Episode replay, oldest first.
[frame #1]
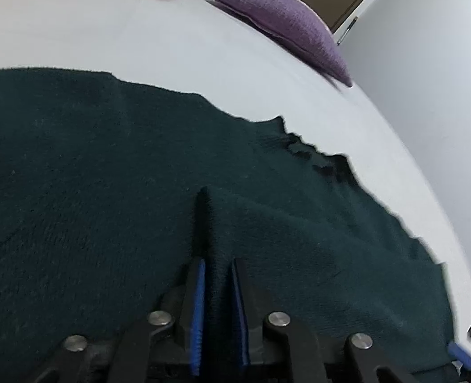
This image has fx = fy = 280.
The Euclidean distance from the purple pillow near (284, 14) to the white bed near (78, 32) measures 0.548 m.
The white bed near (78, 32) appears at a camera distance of 0.180 m.
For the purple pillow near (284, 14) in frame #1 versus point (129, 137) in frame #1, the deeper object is the purple pillow near (284, 14) in frame #1.
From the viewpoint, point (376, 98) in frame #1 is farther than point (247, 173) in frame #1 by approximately 1.588 m.
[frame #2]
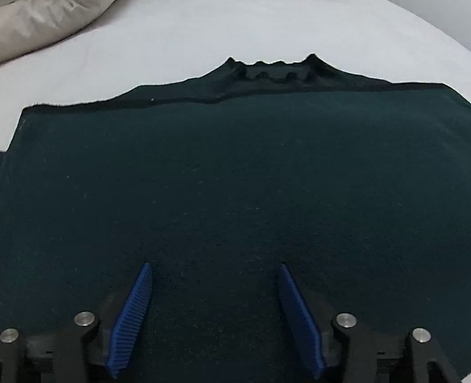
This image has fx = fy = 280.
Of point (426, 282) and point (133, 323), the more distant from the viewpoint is point (426, 282).
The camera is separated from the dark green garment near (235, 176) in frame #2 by 0.145 m.
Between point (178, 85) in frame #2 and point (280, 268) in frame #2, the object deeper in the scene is point (178, 85) in frame #2.
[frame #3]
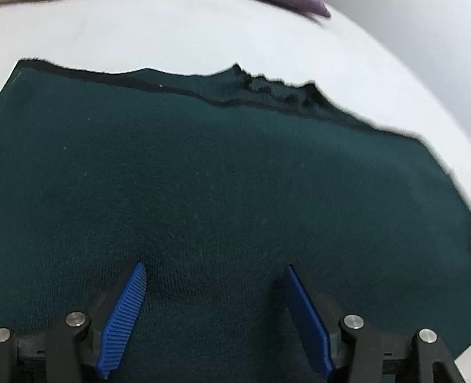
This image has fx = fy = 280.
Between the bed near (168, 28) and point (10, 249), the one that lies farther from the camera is the bed near (168, 28).
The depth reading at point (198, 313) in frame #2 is 0.102 m.
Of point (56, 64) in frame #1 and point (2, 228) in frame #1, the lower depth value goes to point (2, 228) in frame #1.
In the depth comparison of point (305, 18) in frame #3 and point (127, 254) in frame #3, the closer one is point (127, 254) in frame #3.
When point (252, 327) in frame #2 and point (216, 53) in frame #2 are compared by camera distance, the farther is point (216, 53) in frame #2.
